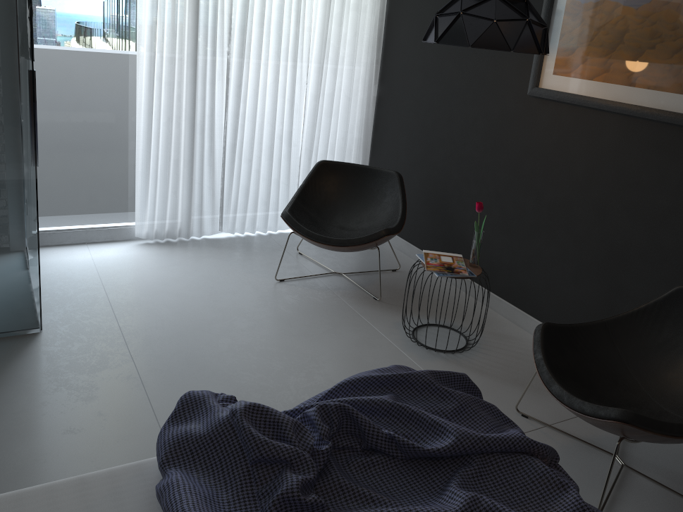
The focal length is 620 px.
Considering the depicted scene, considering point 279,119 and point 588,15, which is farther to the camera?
point 279,119

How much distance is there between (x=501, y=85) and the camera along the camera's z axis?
366cm

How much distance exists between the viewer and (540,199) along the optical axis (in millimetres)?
3495

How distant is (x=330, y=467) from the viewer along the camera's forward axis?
1601 millimetres

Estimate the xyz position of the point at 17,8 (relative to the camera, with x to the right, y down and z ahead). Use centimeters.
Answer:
(-137, -105, 257)

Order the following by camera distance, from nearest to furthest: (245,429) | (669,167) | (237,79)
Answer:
(245,429) < (669,167) < (237,79)

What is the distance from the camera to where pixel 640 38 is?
2839 millimetres

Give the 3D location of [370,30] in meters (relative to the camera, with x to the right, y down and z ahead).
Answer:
(0.22, -1.71, 4.59)

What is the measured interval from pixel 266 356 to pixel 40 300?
113 centimetres

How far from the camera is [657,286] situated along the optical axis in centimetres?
293

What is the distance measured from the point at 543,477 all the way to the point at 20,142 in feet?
8.21

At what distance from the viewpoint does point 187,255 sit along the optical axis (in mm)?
4251

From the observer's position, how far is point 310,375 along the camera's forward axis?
3.01m

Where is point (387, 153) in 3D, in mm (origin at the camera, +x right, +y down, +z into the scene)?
(357, -797, 4804)

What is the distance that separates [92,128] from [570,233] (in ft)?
10.00

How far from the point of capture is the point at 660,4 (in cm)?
273

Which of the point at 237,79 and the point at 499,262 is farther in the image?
the point at 237,79

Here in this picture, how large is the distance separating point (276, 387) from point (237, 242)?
1887 millimetres

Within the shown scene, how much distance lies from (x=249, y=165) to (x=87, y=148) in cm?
110

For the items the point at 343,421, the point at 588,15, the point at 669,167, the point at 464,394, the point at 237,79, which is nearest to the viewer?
the point at 343,421

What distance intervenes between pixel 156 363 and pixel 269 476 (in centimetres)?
162

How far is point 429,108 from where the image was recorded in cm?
429

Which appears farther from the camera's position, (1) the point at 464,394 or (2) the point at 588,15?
(2) the point at 588,15
